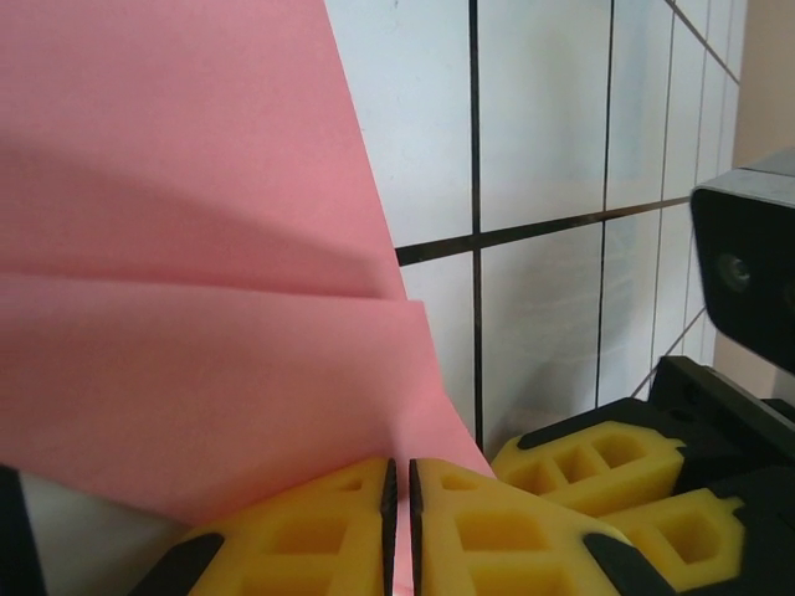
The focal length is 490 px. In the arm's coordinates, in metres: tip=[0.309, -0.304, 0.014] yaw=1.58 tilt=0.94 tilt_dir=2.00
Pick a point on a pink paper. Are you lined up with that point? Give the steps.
Pink paper: at (183, 148)
Going straight down, the gripper lands at: (390, 475)
Gap right in the picture ≈ -0.035 m
Gap up in the picture ≈ 0.057 m
Picture right, in the arm's axes = (cos(yaw), sin(yaw)) = (cos(1.58), sin(1.58)) = (-0.009, 1.000)
Picture up, in the arm's axes = (-sin(yaw), cos(yaw)) = (-1.000, -0.009)
Move = gap right · picture right + gap up · picture up = -0.035 · (-0.009, 1.000) + 0.057 · (-1.000, -0.009) = (-0.057, -0.036) m
Target = tip + move = (0.309, -0.304) + (-0.057, -0.036) = (0.252, -0.340) m
Length of the move = √((-0.057)² + (-0.036)²) = 0.067 m
Lined up (within 0.02 m)? 0.067 ≥ 0.02, so no
